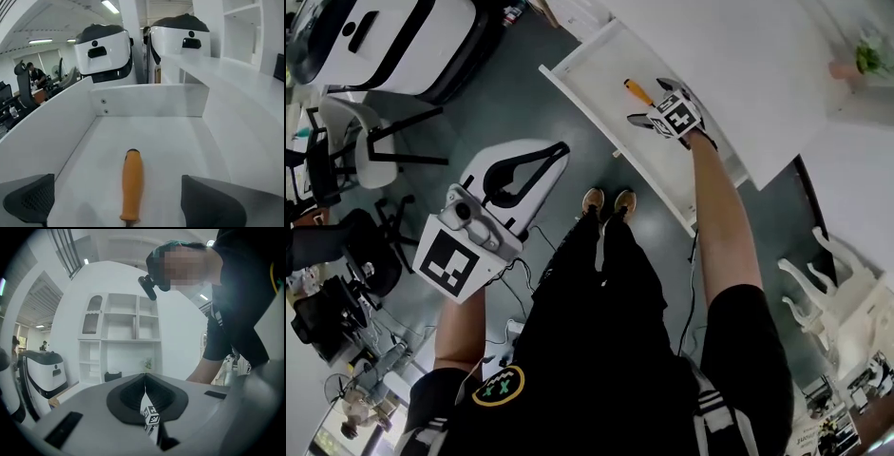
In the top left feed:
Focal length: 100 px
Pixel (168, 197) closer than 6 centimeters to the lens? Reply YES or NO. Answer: NO
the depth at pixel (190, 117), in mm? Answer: 250 millimeters
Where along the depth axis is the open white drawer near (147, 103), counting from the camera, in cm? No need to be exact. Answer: 24 centimeters
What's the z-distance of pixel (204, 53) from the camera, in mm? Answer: 806 millimeters
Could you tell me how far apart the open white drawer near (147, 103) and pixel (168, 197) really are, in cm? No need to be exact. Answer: 19 centimeters
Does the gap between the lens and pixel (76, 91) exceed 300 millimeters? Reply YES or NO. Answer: NO
